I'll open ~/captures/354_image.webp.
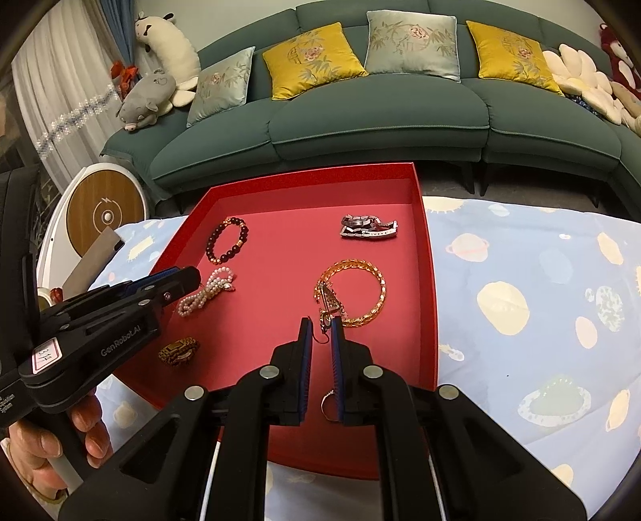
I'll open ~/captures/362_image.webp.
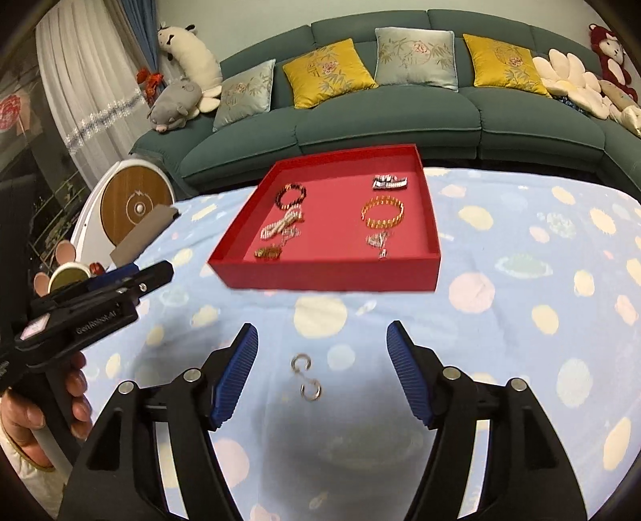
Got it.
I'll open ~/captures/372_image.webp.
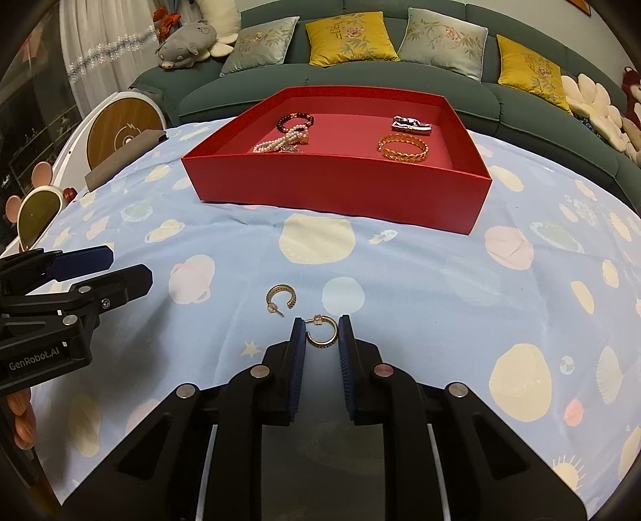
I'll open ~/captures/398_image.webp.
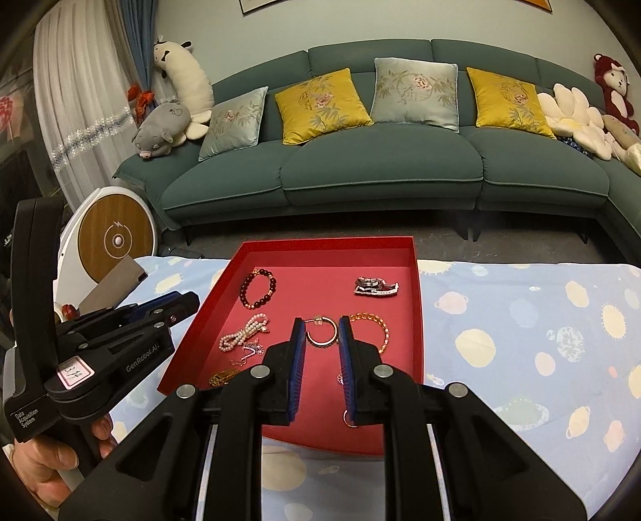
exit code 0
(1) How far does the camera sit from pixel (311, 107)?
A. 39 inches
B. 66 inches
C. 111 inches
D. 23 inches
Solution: A. 39 inches
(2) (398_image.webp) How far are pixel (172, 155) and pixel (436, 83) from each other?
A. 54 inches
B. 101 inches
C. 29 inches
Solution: A. 54 inches
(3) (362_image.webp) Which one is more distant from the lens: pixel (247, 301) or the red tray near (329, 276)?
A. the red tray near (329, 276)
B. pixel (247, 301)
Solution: B. pixel (247, 301)
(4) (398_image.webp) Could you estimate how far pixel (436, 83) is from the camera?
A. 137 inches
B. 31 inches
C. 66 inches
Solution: B. 31 inches
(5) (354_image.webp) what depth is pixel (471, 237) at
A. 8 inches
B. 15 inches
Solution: A. 8 inches
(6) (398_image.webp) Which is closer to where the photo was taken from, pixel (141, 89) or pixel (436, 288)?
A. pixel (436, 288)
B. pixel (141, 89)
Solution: A. pixel (436, 288)
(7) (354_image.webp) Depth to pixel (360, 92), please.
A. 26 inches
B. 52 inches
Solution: A. 26 inches
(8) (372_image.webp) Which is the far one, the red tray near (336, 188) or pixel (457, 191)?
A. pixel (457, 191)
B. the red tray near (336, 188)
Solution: B. the red tray near (336, 188)
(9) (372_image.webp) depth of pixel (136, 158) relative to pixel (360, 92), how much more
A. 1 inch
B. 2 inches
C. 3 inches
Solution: C. 3 inches
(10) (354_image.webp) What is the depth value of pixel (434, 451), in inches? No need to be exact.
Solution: 2 inches.
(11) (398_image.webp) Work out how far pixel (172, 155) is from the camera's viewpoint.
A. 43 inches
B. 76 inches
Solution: A. 43 inches
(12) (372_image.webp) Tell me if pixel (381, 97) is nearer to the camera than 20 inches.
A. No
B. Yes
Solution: B. Yes
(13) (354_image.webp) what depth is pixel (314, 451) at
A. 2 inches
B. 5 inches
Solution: B. 5 inches
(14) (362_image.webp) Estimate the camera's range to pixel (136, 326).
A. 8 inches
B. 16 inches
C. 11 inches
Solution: C. 11 inches
